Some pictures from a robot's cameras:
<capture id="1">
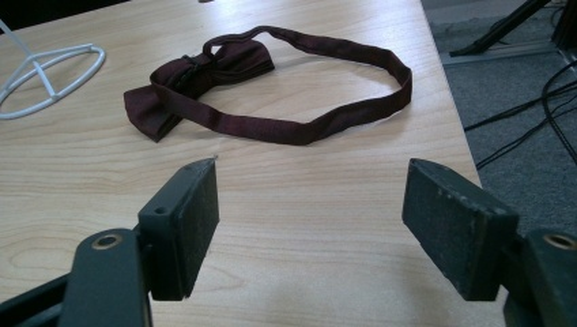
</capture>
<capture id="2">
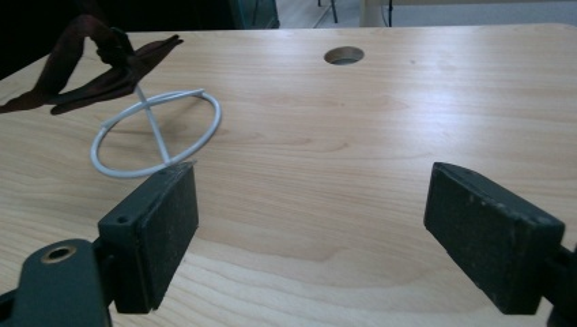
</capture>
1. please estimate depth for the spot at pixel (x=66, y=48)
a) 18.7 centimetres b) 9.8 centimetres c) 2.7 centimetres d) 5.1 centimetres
a
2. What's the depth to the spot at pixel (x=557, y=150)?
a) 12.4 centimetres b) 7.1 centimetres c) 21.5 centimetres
c
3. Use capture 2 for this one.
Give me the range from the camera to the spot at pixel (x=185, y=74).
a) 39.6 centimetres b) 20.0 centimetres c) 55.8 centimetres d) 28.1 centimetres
a
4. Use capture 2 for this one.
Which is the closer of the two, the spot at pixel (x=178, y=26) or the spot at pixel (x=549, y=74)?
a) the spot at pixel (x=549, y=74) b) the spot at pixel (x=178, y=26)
a
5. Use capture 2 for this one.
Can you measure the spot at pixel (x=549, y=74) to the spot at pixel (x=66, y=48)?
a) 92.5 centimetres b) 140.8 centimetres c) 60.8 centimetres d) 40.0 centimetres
d
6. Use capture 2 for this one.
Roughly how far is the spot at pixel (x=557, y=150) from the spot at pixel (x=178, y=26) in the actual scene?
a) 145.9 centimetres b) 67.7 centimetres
a
